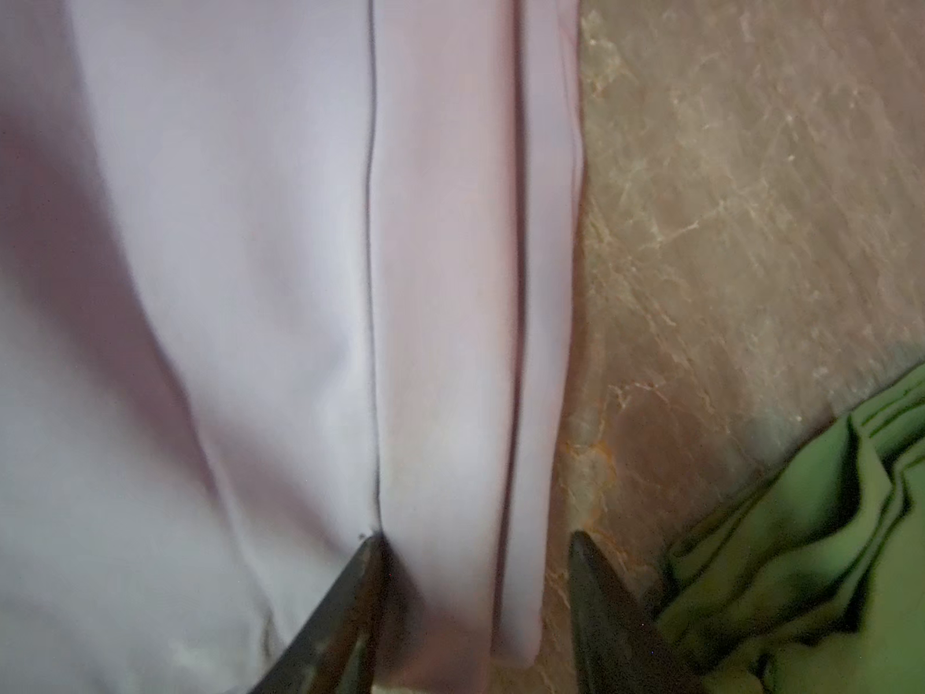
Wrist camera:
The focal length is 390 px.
- the cloth at pixel (x=857, y=582) above/below tool axis (wrist cam): down by 38 millimetres
- TCP to the cloth at pixel (x=857, y=582) along tool axis: 21 millimetres
- the cloth at pixel (x=857, y=582) offset from gripper (L/R): right by 128 millimetres
